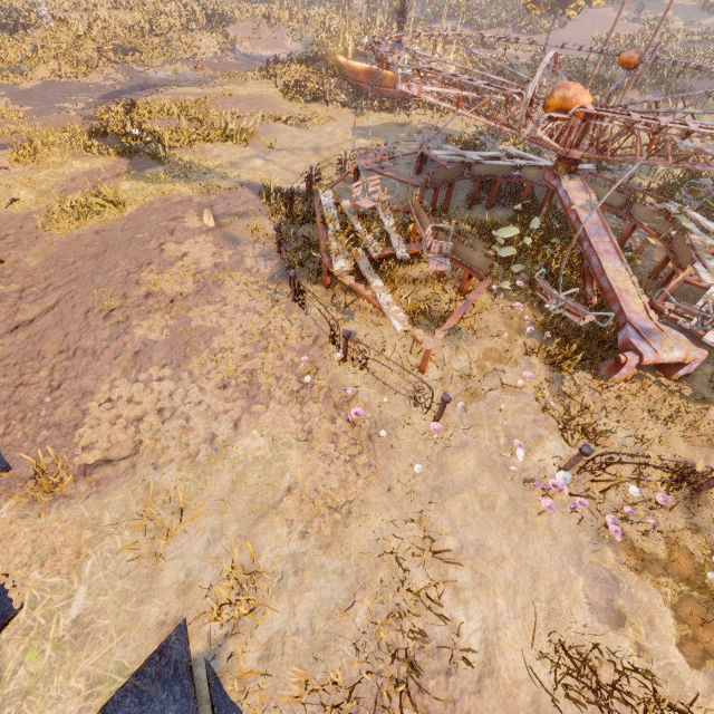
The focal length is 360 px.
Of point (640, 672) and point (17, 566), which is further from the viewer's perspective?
point (17, 566)

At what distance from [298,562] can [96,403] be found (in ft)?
14.1

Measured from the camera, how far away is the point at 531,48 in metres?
32.9

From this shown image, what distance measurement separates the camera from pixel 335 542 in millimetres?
4516

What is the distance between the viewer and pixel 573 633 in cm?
413

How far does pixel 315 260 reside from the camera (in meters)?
8.18

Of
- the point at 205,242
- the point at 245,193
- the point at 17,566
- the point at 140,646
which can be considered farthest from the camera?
the point at 245,193

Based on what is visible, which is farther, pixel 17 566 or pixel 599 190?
pixel 599 190

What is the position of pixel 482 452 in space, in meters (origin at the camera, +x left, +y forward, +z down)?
(-1.95, 5.55, 1.48)

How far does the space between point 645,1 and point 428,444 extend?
183 ft

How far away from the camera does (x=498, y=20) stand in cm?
3775

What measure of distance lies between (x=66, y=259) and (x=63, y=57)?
23265mm

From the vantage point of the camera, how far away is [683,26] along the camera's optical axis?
33.8 meters

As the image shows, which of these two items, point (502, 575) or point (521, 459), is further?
point (521, 459)

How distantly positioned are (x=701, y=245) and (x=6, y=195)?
1919 cm

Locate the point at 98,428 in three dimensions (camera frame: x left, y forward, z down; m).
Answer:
(4.05, 5.60, 1.13)

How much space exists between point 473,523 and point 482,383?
8.47 feet

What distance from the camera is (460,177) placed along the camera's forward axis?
11.7m

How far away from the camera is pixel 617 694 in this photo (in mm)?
3848

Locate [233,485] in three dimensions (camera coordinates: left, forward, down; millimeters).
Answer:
(1732, 5016, 1810)

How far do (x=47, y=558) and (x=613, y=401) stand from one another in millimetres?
8866

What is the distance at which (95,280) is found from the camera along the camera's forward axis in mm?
7676

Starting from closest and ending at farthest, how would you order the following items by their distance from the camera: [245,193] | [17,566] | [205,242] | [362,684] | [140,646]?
[362,684] → [140,646] → [17,566] → [205,242] → [245,193]
